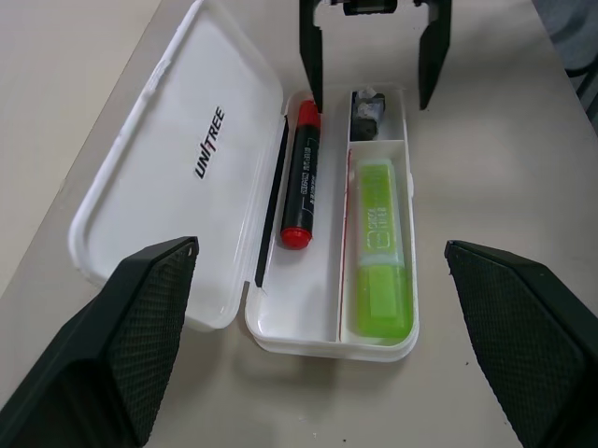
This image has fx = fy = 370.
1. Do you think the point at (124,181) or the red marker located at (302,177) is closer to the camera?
point at (124,181)
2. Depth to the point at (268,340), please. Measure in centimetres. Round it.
20
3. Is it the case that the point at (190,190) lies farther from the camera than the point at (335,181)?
no
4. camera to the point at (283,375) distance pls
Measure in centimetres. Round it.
20
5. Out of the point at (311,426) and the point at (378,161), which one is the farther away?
point at (378,161)
